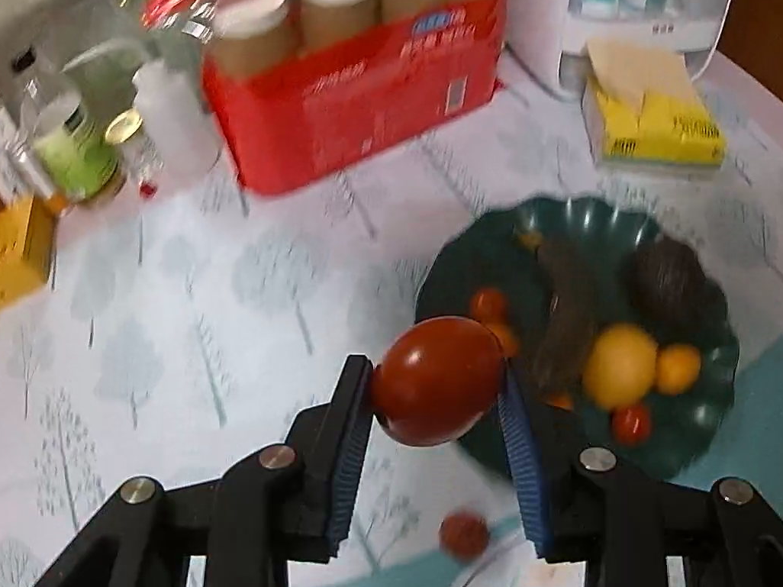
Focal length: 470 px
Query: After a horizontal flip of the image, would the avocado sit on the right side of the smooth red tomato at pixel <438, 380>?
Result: no
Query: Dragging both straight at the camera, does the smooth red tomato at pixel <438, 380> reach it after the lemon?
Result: no
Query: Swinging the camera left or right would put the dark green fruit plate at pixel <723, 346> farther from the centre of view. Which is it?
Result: left
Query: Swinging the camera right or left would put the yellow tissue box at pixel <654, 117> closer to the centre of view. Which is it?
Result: right
